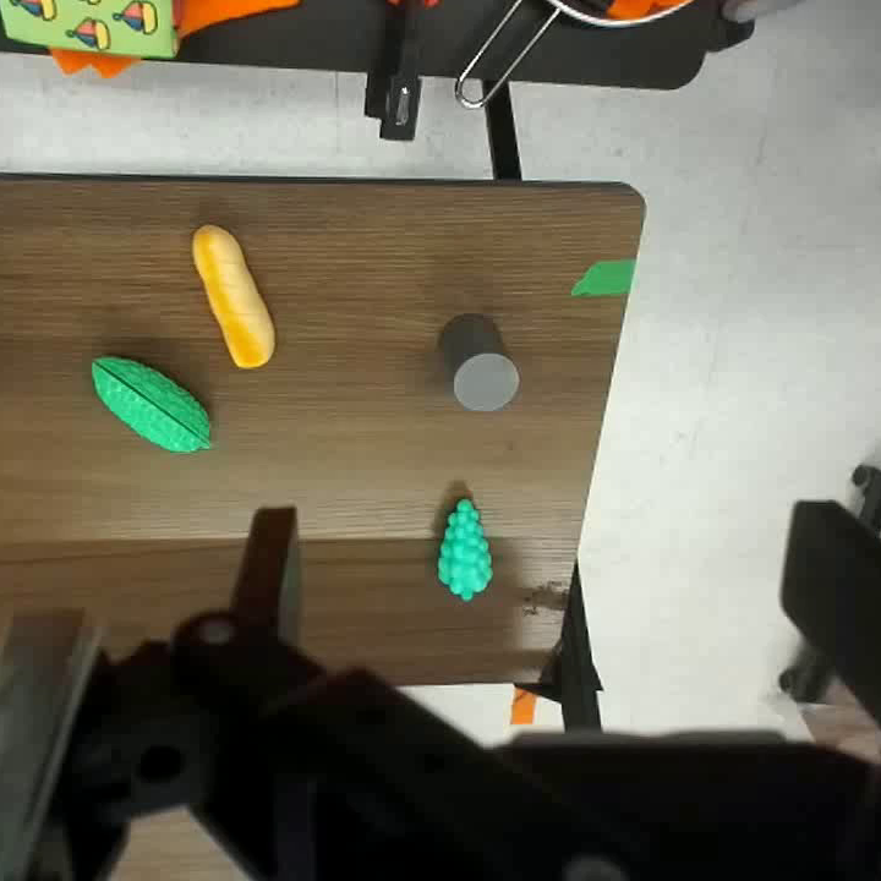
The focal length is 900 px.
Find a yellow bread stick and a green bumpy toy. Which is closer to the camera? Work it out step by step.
Yellow bread stick: pixel (235, 301), depth ≈ 58.2 cm
Green bumpy toy: pixel (464, 546), depth ≈ 68.8 cm
Compare the depths: 58.2 < 68.8
Closer to the camera: yellow bread stick
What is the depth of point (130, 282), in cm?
59.4
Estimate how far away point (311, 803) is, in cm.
9.8
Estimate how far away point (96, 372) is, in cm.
59.3
